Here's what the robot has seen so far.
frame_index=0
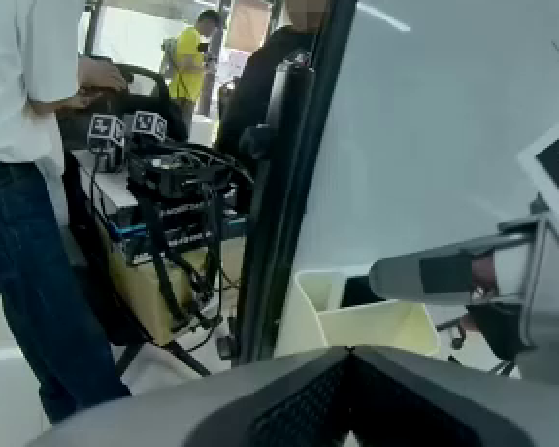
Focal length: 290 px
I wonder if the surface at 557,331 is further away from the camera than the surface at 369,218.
No.
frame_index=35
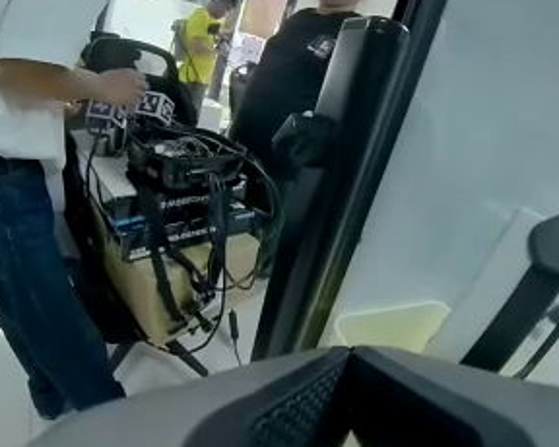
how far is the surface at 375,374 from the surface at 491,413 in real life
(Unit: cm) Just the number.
4.0
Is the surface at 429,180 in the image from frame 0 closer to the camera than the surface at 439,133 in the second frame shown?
No.
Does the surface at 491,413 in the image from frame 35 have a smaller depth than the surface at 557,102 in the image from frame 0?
Yes.
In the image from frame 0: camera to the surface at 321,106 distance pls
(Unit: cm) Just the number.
20.2
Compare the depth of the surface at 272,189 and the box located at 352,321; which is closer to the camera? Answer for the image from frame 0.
surface at 272,189
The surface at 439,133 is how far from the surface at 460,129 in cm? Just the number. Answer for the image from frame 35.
2.0
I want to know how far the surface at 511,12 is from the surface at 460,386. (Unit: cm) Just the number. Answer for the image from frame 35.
19.6
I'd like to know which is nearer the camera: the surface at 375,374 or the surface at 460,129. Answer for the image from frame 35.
surface at 375,374
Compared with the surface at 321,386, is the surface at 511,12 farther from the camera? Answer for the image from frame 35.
Yes.
